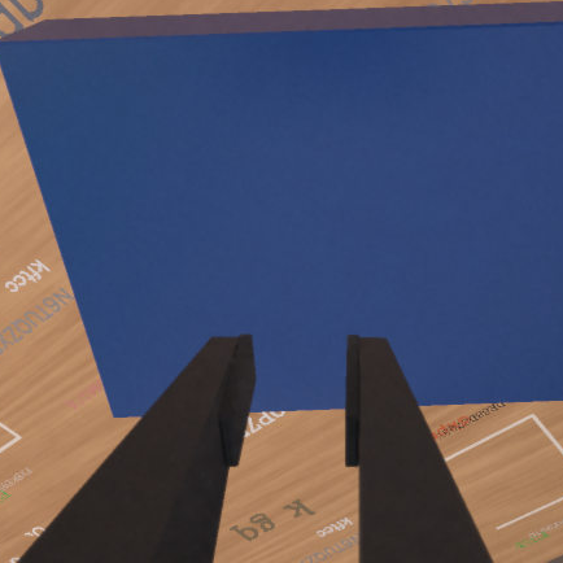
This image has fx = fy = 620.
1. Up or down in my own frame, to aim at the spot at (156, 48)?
Up
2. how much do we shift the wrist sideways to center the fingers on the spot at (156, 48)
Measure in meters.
Left 0.042 m
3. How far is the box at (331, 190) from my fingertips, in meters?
About 0.088 m
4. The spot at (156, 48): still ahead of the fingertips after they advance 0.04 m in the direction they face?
Yes
